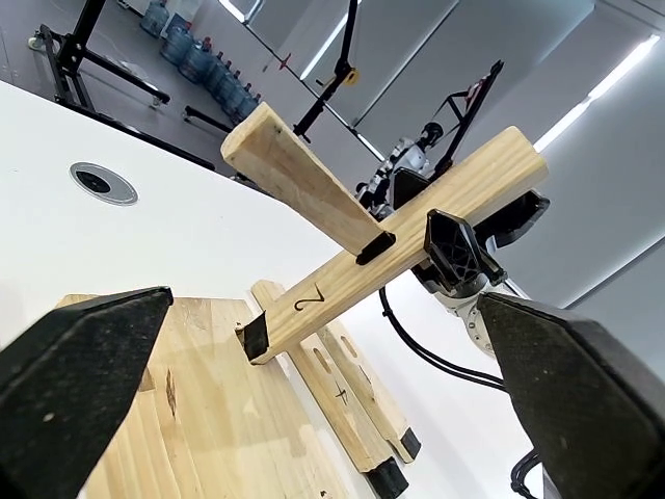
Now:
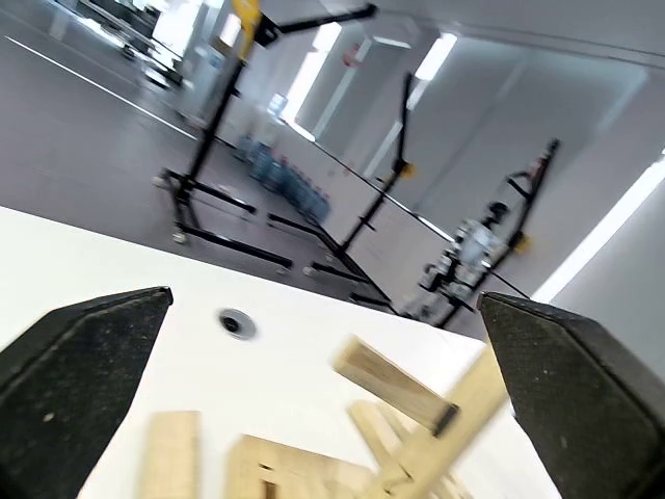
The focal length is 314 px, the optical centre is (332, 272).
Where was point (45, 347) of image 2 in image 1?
on the gripper
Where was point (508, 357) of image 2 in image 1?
on the gripper
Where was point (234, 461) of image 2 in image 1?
hidden
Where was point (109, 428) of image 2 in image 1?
on the gripper
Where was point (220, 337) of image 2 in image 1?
[75, 193]
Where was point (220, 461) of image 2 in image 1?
hidden
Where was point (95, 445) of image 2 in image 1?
on the gripper
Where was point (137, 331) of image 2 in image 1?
on the gripper
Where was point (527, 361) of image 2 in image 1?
on the gripper
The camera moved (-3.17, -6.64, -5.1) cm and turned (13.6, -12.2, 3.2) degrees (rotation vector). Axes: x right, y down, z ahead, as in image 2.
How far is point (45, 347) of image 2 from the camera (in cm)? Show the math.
In image 1: it moves with the camera, so can't triangulate
Estimated depth ≈ 5.6 cm
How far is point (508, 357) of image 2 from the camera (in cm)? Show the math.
In image 1: it moves with the camera, so can't triangulate
Estimated depth ≈ 8.4 cm
